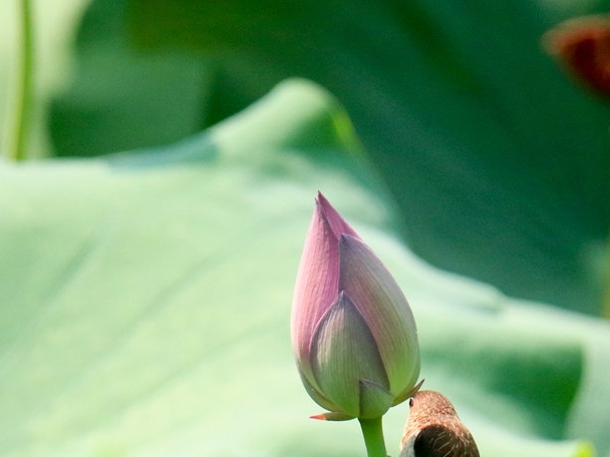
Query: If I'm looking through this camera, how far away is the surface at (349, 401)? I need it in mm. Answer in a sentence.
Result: The surface at (349, 401) lies at roughly 715 millimetres from the camera.
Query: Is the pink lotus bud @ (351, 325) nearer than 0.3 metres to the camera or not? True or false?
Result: false
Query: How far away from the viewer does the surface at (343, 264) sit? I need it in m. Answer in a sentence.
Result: The camera sees the surface at (343, 264) at a depth of 0.722 metres.
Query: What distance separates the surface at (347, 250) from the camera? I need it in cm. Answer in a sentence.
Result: From the viewpoint of this photo, the surface at (347, 250) is 72.4 centimetres away.
